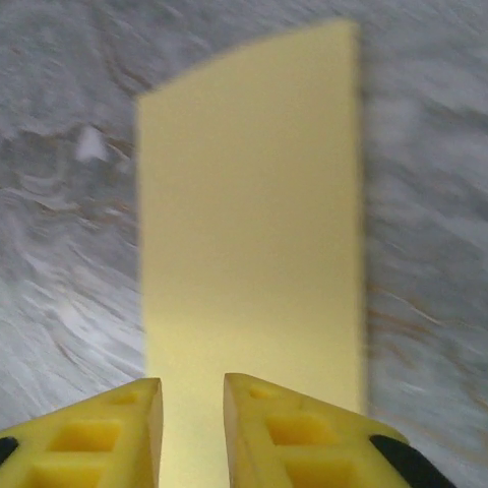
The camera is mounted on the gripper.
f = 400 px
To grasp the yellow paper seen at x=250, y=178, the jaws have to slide right.
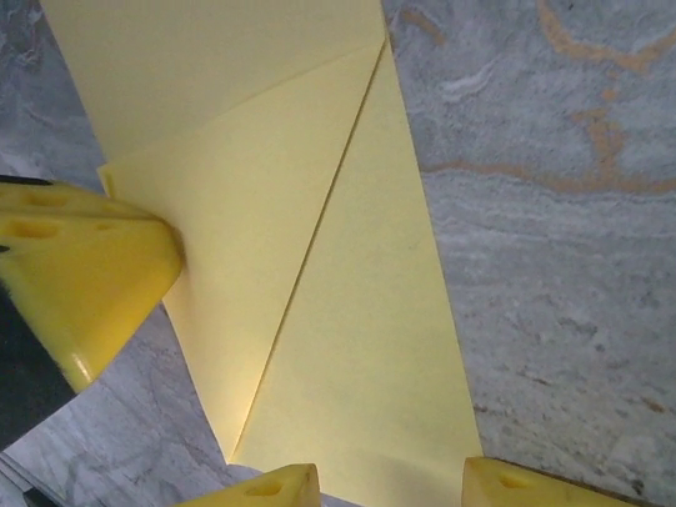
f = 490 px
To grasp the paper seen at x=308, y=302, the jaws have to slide left.
